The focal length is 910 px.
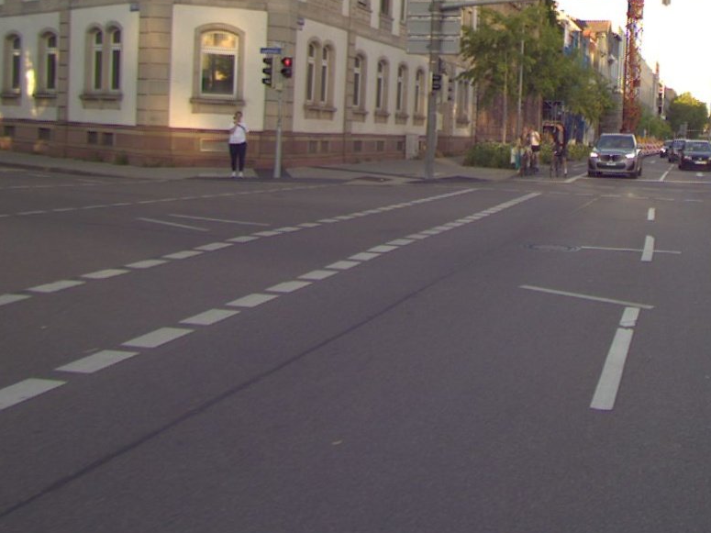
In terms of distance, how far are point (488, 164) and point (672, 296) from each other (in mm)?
27470

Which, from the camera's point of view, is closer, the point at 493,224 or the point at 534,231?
the point at 534,231

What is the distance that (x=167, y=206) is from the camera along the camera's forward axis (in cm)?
1532

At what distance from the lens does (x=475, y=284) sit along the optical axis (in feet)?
28.3

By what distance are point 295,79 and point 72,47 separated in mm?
7277

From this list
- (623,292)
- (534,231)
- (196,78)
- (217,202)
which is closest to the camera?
(623,292)

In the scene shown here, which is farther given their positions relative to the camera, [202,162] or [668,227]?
[202,162]

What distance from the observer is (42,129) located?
3165 centimetres

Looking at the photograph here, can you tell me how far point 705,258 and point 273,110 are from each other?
59.4ft

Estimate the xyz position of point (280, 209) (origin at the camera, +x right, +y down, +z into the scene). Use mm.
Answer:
(-1228, -937, 15636)

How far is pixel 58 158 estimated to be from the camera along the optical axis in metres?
29.8

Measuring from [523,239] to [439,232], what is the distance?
4.29 ft

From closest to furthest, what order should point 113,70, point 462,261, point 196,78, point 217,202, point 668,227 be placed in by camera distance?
point 462,261 < point 668,227 < point 217,202 < point 196,78 < point 113,70

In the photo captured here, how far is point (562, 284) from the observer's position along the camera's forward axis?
28.3 ft

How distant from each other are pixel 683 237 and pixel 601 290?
16.6 ft

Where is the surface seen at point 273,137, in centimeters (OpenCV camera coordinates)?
(-234, -364, 2693)

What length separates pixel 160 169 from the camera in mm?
25917

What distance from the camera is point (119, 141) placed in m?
27.5

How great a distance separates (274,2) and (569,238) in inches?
653

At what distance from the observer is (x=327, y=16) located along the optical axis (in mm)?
29158

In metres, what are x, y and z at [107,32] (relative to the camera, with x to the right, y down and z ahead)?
(-7.34, -6.75, 27.93)

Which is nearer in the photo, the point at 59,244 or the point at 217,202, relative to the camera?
the point at 59,244

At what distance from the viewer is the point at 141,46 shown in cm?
2626
